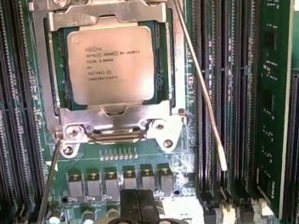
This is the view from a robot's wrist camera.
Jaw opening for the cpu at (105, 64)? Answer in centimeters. around 4.4 cm
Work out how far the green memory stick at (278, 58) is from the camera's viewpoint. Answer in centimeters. around 15.2 cm
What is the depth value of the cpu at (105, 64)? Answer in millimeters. around 170 mm
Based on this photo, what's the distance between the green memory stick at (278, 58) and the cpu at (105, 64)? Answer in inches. around 3.2 in
